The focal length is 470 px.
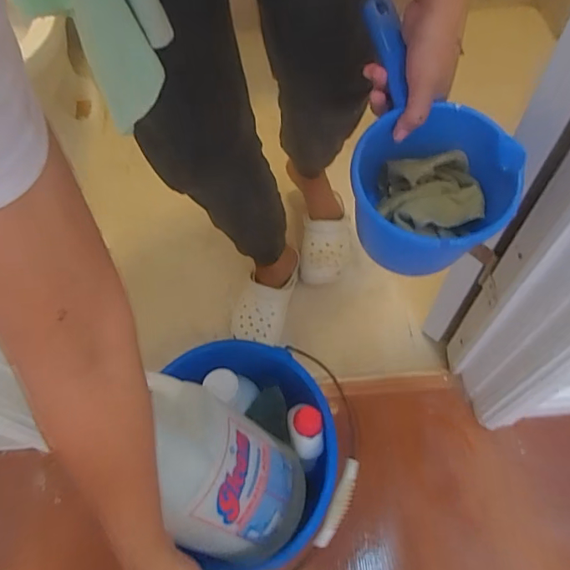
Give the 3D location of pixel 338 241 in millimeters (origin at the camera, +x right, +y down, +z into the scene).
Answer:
(106, -86, 943)

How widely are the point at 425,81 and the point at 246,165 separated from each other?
0.945 feet

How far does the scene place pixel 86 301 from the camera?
0.265 m

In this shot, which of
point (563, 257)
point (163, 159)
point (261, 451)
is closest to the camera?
point (563, 257)

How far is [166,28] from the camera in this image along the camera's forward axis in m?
0.411

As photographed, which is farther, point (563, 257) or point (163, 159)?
point (163, 159)

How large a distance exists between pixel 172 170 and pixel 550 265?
44.3 centimetres

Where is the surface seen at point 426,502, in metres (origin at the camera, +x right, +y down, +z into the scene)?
(0.213, 0.327, 0.707)

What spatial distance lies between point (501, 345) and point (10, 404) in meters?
0.612

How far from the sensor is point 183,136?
1.838 feet

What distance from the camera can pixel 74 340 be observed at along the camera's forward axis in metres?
0.272

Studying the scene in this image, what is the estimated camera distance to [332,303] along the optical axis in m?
0.922

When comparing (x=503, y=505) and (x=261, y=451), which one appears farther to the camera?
(x=503, y=505)

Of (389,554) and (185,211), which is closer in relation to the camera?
(389,554)

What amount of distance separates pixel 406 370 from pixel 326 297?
203mm

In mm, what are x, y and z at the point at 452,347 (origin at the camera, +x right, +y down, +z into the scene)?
(291, 108, 816)

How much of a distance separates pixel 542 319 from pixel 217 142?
0.429m

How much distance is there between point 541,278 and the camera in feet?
1.666

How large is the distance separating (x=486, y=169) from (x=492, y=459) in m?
0.532

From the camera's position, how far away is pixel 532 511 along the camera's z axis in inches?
28.62

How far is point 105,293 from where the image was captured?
0.281 meters

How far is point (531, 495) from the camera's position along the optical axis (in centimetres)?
73.7

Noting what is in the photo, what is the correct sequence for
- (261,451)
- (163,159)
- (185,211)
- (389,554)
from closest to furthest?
(261,451) < (163,159) < (389,554) < (185,211)
